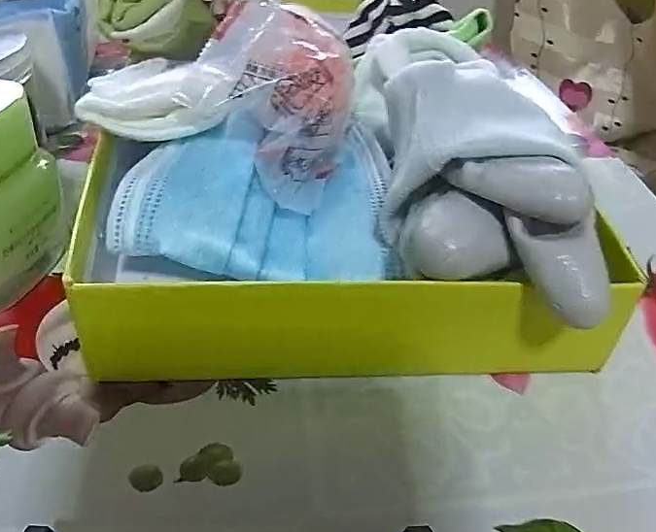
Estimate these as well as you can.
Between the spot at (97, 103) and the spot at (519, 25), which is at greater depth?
Looks like the spot at (519, 25).
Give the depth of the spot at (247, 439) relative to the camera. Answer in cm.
That's 13.9 cm.
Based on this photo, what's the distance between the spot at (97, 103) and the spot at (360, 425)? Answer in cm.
I get 12.4 cm.
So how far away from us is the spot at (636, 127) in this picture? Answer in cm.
About 63.9 cm from the camera.
